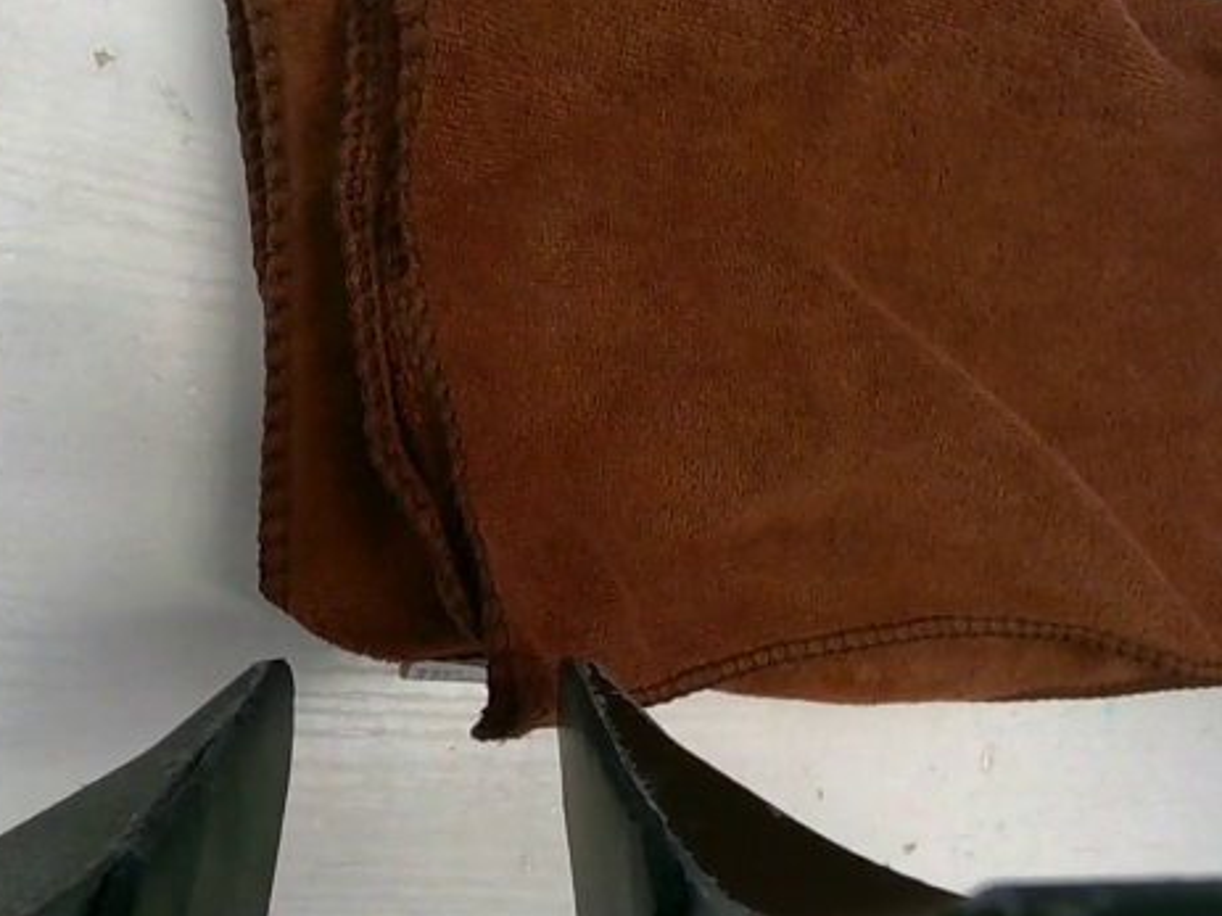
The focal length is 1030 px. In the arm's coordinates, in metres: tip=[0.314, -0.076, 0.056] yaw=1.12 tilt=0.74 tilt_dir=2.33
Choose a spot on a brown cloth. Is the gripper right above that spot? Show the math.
Brown cloth: at (787, 273)
Going straight down, the gripper lands at: (388, 630)
Error right in the image: about 0.079 m
Error up in the image: about 0.061 m
Image right, in the arm's axes = (cos(yaw), sin(yaw)) = (cos(1.12), sin(1.12)) = (0.436, 0.900)
Image up, in the arm's axes = (-sin(yaw), cos(yaw)) = (-0.900, 0.436)
Move = error right * image right + error up * image up = 0.079 * (0.436, 0.900) + 0.061 * (-0.900, 0.436) = (-0.020, 0.098) m
New position = tip + move = (0.314, -0.076) + (-0.020, 0.098) = (0.294, 0.022) m
Distance to move = sqrt((-0.020)^2 + 0.098^2) = 0.100 m
Lined up (within 0.02 m)? 0.100 >= 0.02, so no
